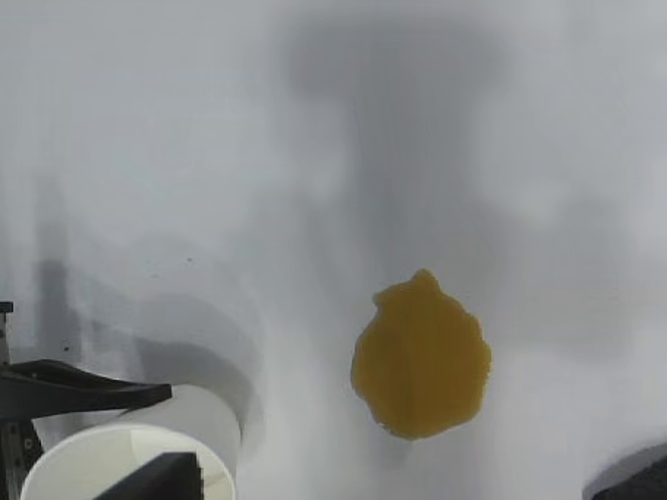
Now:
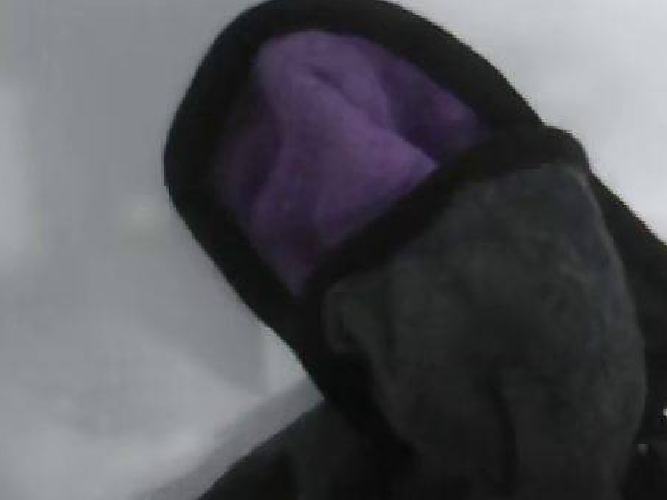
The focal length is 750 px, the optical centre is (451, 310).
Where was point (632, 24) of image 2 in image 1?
out of view
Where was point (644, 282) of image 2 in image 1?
out of view
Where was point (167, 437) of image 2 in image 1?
[662, 408]
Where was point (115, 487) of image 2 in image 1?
[627, 430]
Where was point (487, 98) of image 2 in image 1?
out of view
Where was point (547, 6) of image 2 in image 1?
out of view
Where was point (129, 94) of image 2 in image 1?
out of view
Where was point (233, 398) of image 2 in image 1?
out of view
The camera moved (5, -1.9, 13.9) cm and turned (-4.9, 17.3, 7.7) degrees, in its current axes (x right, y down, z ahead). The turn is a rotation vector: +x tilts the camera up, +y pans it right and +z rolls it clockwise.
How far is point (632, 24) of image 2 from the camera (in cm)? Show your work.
Match in image 1: out of view, so can't triangulate
Depth ≈ 13.6 cm
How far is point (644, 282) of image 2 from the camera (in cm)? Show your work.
Match in image 1: out of view, so can't triangulate
Depth ≈ 13.5 cm
